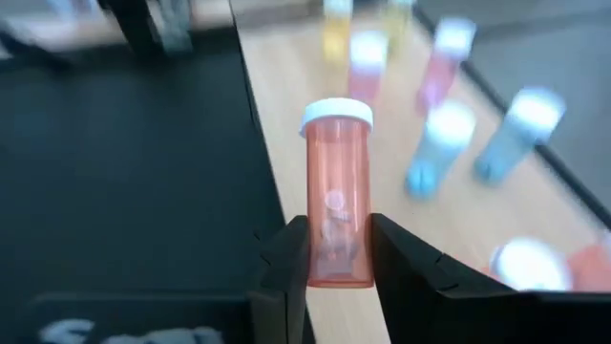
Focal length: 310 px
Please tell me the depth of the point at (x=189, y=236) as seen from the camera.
13.9 in.
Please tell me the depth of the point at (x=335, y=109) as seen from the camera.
4.0 in.
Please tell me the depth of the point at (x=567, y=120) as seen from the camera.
58.3 in.
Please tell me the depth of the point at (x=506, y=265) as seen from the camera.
4.9 in.
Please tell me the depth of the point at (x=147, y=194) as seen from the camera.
15.1 in.
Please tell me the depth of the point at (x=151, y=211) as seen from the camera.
14.6 in.
